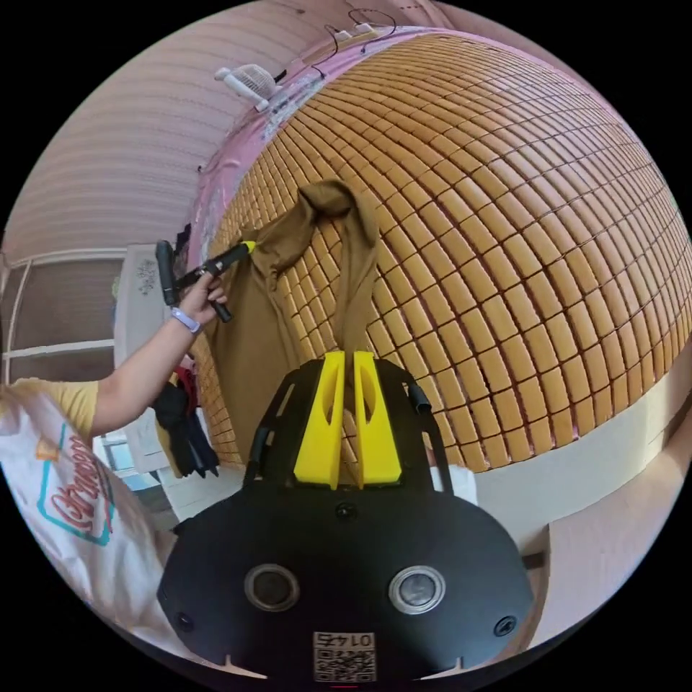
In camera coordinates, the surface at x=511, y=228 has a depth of 4.2 in.
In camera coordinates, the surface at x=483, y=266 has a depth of 5.0 in.
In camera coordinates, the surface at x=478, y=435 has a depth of 5.6 in.
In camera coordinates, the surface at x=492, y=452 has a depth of 5.3 in.
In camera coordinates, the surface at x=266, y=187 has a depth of 12.1 in.
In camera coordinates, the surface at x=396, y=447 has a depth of 2.6 in.
